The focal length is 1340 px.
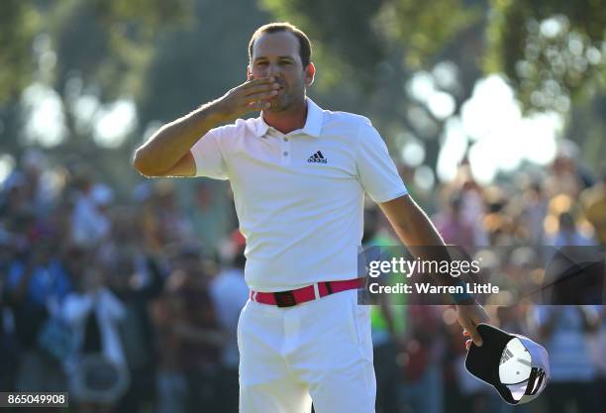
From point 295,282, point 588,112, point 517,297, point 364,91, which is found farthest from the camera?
point 588,112

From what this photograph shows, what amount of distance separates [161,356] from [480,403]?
3.51 meters

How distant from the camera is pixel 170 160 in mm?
6656

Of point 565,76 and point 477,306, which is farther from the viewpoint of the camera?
point 565,76

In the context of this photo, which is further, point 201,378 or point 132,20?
point 132,20

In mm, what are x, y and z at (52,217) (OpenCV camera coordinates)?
(-2896, 126, 15555)

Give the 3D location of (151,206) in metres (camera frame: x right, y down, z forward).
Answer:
(-1.97, 0.00, 17.39)

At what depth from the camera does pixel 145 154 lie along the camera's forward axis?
6641 mm

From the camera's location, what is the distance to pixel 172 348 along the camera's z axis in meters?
14.3

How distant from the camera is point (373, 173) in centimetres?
674

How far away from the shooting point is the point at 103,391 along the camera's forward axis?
1403 centimetres

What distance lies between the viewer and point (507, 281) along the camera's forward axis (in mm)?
11367

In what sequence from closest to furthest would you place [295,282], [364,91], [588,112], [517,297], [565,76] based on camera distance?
[295,282] → [517,297] → [565,76] → [364,91] → [588,112]

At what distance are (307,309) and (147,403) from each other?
328 inches

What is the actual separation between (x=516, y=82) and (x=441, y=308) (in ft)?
8.65

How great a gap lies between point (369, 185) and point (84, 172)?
10.4 meters

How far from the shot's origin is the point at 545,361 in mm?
6883

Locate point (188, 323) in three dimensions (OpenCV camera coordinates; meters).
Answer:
(-1.22, 1.24, 14.30)

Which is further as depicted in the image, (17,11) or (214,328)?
(17,11)

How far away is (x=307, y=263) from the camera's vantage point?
21.7ft

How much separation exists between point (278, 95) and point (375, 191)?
27.1 inches

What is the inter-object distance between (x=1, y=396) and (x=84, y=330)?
1.36m

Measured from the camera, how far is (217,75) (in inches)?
1997
